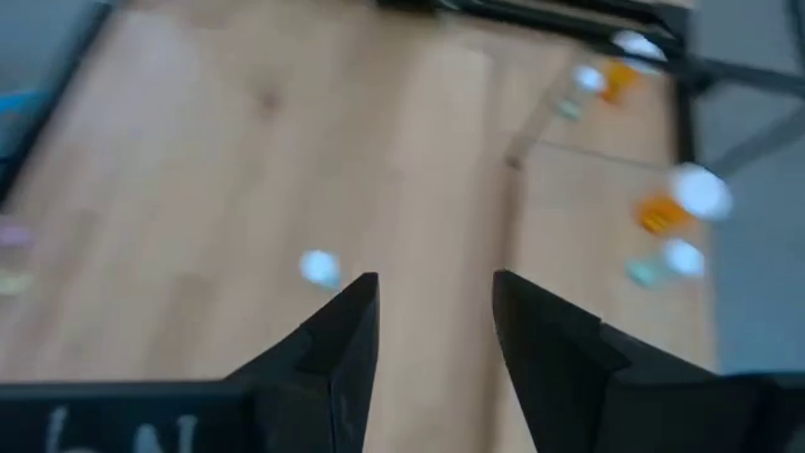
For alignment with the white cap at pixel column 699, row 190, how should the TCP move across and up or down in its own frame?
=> It's 255 millimetres right and 44 millimetres down in the gripper's frame.
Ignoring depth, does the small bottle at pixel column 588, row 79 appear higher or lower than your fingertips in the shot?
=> In the shot, the small bottle at pixel column 588, row 79 appears higher than the fingertips.
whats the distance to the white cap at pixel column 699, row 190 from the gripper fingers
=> Something like 359 millimetres.
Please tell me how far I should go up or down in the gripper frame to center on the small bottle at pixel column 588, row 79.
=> Move the gripper 46 millimetres up.
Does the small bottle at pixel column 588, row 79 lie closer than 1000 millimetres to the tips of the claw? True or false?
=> True
